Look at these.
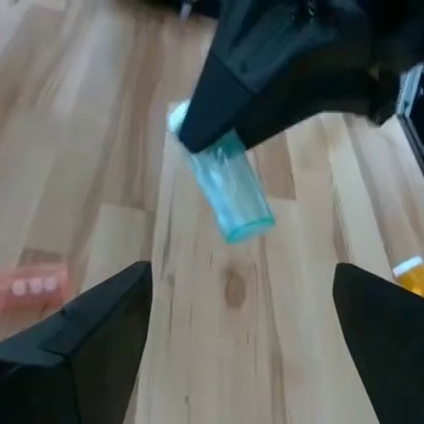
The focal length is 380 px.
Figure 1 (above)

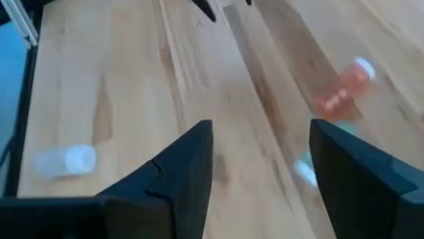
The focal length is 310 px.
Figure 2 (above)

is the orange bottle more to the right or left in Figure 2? right
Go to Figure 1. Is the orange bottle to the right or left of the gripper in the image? left
